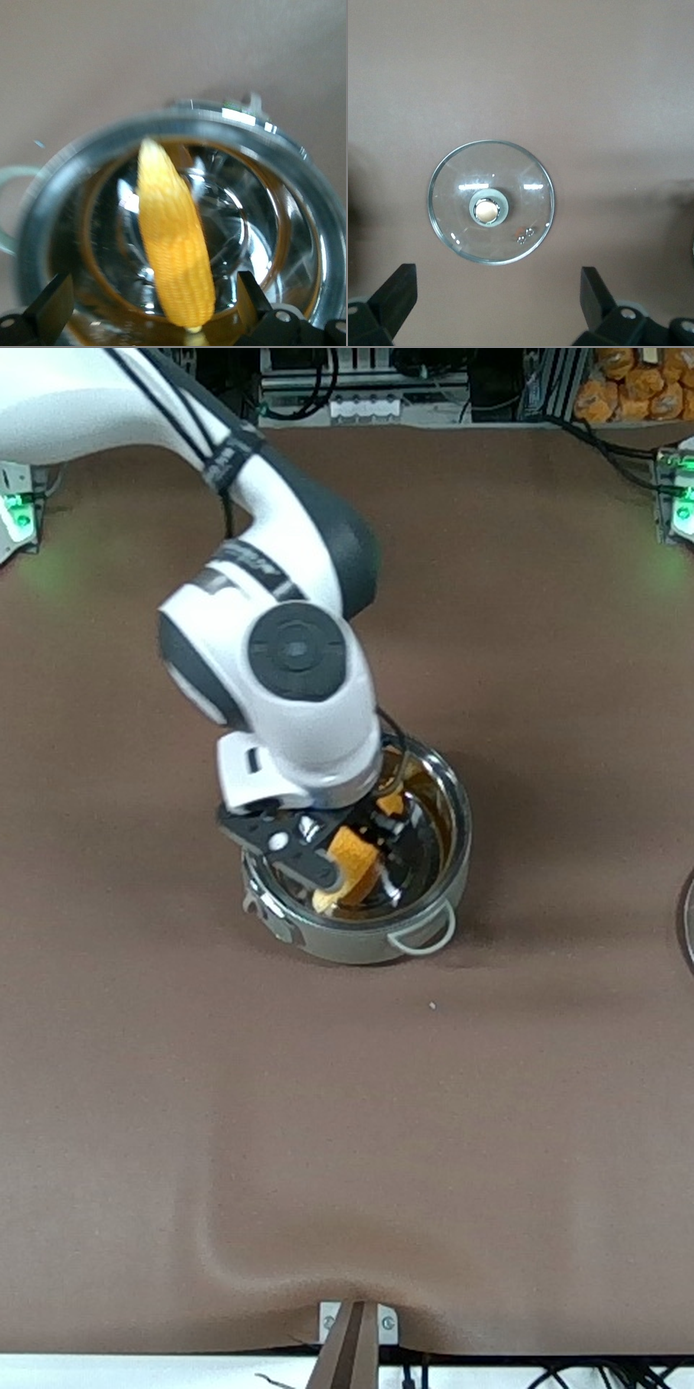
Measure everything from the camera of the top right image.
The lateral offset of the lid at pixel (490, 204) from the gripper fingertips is 0.034 m to the left.
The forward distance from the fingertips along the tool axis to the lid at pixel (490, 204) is 0.309 m.
